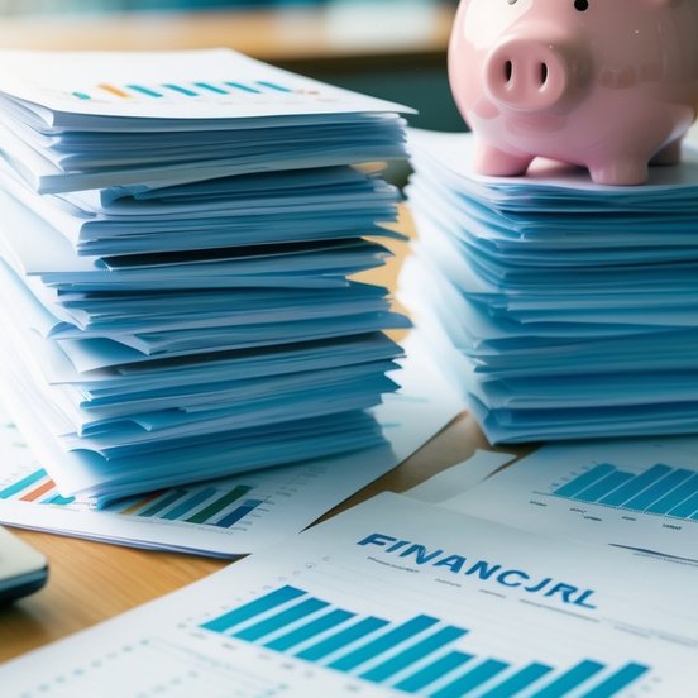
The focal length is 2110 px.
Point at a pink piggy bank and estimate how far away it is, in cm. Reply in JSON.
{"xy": [578, 42], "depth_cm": 88.8}
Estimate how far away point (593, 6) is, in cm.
89.3
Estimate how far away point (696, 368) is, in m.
0.926
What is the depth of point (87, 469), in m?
0.833
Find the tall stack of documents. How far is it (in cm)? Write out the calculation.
Pixel: (180, 259)
Edge pixels: (42, 53), (309, 455)
Apparent span = sqrt((309 - 42)^2 + (455 - 53)^2) = 483 px
True span: about 19.4 cm
Distance = focal length * true span / apparent span = 2110 * 19.4 / 483 = 84.7 cm
